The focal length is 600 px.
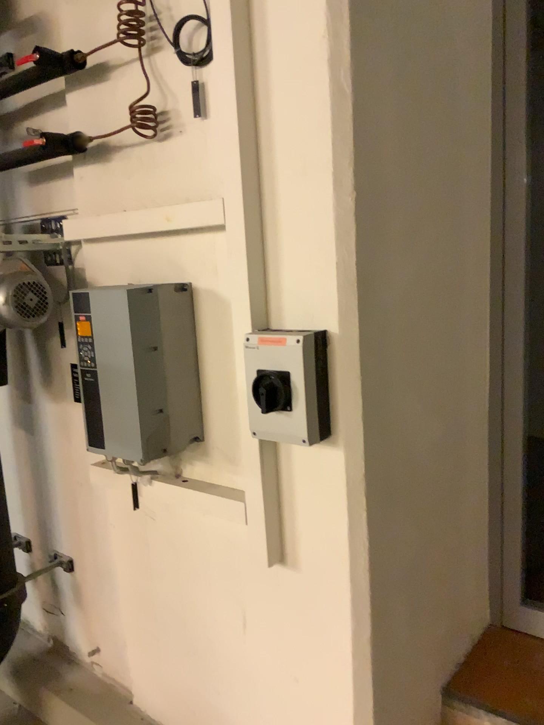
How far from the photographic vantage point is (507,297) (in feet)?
6.06

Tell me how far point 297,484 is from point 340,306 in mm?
439

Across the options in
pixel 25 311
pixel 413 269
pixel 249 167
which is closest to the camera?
pixel 249 167

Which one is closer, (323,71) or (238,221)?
(323,71)

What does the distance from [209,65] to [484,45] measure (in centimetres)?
84

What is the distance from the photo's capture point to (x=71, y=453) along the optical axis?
2061 millimetres

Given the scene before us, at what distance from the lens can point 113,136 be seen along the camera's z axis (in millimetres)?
1596

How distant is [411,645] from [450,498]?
406 millimetres

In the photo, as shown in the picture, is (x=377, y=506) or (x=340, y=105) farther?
(x=377, y=506)

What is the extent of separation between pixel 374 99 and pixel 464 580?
141cm

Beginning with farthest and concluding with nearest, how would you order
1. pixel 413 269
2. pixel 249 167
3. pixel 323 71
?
pixel 413 269
pixel 249 167
pixel 323 71

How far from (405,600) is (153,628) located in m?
0.80

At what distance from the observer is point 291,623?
1479 mm

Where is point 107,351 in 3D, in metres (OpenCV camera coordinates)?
(-0.39, -0.01, 1.43)

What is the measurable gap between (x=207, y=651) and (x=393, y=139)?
1.44 meters

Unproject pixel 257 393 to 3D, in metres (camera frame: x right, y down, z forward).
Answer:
(-0.03, 0.09, 1.31)

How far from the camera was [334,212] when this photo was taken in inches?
48.1

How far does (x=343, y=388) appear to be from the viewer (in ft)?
4.15

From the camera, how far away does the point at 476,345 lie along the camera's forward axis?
1.77 metres

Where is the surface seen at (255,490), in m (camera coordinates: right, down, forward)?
(-0.04, 0.33, 1.48)

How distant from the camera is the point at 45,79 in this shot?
154 cm

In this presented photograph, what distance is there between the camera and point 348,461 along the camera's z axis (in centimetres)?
130
